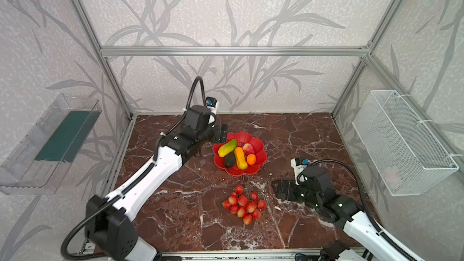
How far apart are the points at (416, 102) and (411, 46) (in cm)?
20.6
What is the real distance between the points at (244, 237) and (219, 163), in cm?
33.0
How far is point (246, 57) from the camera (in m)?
1.02
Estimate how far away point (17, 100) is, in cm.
60.1
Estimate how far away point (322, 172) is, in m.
0.61
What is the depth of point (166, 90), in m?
1.16
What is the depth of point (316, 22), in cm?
89.5
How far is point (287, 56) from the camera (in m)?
1.02
